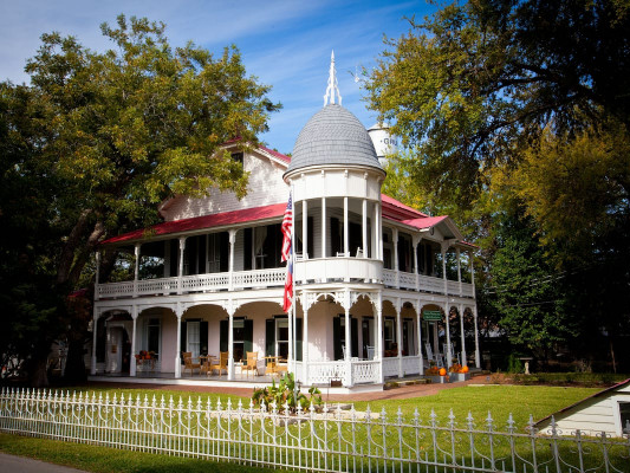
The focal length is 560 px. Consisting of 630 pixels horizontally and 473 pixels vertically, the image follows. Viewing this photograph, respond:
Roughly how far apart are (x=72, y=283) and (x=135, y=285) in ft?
10.5

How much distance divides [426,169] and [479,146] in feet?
5.91

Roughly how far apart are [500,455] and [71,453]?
7543mm

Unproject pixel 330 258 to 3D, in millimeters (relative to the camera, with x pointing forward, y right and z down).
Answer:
(20869, 575, 821)

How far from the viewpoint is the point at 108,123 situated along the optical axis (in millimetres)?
23366

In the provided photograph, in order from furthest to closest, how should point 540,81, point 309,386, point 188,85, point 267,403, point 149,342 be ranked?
point 149,342 → point 188,85 → point 309,386 → point 540,81 → point 267,403

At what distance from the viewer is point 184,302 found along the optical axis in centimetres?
2497

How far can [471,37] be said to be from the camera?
1485cm

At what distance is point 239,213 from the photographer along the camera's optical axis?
83.5ft

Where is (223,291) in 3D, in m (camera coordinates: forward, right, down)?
(24.13, -3.96, 2.39)

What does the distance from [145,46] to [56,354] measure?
23.6m

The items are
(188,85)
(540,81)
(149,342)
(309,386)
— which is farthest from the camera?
(149,342)

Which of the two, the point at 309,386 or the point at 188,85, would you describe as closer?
the point at 309,386

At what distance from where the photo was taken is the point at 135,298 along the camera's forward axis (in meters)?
26.6

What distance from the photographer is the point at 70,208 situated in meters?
22.4

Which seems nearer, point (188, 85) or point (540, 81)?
point (540, 81)

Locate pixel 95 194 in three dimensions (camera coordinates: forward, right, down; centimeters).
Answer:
(2336, -929, -177)

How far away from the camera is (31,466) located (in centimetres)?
925

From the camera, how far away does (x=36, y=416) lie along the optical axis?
12042 millimetres

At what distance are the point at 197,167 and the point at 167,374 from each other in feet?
34.0

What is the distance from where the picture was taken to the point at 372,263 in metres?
21.6

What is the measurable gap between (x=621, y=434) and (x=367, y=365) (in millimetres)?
11718

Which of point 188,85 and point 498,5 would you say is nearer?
point 498,5
